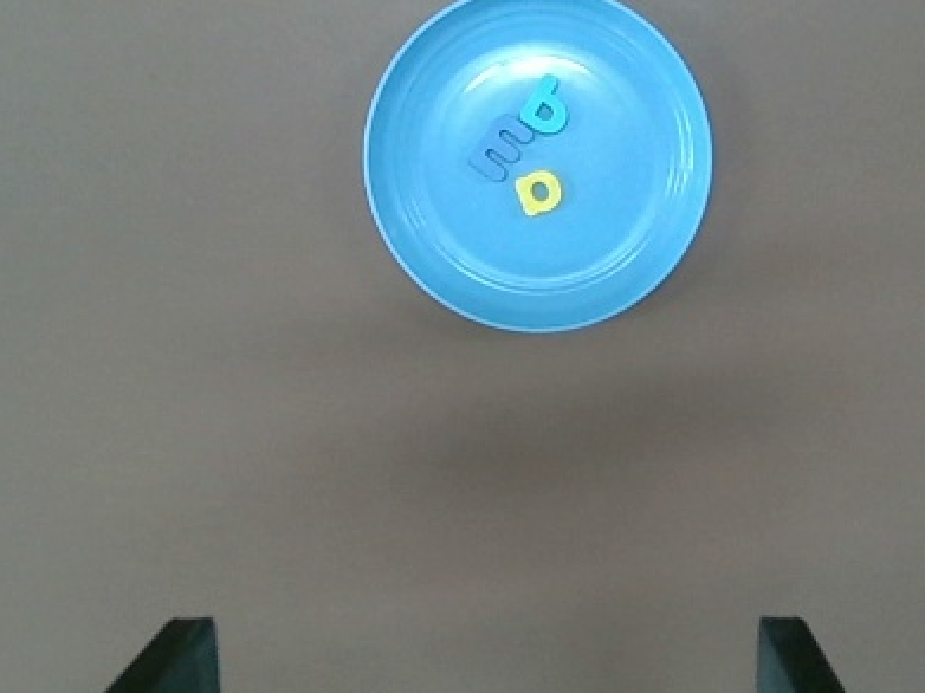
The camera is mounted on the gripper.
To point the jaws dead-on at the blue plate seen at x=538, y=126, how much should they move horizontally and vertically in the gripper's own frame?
0.3 cm right, 12.5 cm up
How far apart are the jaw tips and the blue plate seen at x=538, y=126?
39.8 cm
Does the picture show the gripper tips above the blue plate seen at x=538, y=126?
no
